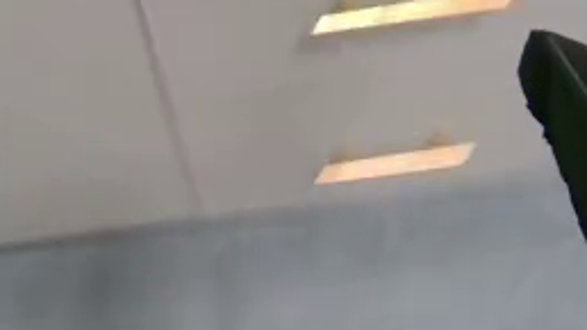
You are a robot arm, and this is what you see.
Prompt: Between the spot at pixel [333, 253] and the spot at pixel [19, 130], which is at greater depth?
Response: The spot at pixel [333, 253].

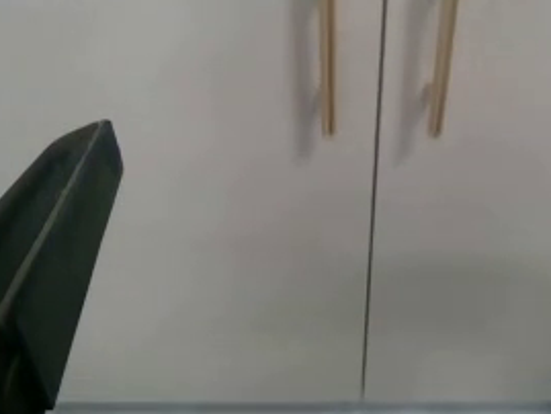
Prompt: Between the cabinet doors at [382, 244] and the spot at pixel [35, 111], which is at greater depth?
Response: The cabinet doors at [382, 244].

